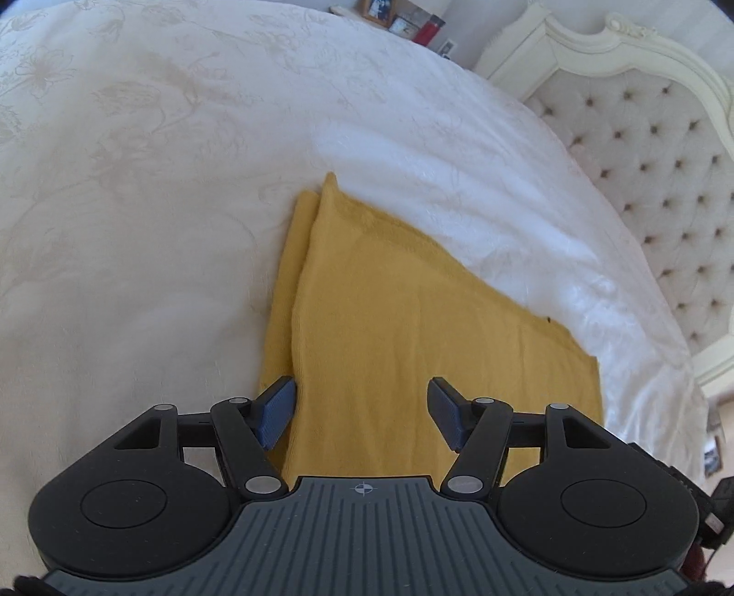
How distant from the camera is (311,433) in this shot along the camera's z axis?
160 mm

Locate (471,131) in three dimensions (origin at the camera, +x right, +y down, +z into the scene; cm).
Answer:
(17.9, -28.5, 48.6)

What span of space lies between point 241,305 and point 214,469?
8.9cm

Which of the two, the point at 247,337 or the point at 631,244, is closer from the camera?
the point at 247,337

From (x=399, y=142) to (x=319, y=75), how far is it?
129 mm

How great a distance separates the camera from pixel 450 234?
0.31 m

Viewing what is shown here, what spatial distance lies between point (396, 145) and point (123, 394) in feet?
1.09

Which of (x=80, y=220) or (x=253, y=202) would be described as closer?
(x=80, y=220)

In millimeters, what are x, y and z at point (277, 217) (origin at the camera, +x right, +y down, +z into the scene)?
(-55, -59, 216)

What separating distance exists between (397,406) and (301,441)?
0.214 ft

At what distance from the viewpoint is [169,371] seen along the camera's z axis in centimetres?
14.1

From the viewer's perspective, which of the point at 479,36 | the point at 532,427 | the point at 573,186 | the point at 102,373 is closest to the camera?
the point at 532,427

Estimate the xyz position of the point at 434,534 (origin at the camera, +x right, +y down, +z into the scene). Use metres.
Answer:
(0.012, 0.038, 0.047)

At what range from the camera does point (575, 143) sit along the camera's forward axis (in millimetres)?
972

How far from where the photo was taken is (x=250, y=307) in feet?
0.59

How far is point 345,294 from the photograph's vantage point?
0.21m

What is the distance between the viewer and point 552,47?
86.1cm

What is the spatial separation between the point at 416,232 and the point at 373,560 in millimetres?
255

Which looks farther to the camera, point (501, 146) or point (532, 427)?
point (501, 146)

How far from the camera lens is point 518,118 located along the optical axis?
78.3 centimetres

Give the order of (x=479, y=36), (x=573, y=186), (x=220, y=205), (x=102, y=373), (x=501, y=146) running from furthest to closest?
1. (x=479, y=36)
2. (x=573, y=186)
3. (x=501, y=146)
4. (x=220, y=205)
5. (x=102, y=373)

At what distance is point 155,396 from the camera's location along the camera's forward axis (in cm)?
13.1

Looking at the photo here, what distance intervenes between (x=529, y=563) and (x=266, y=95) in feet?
1.13
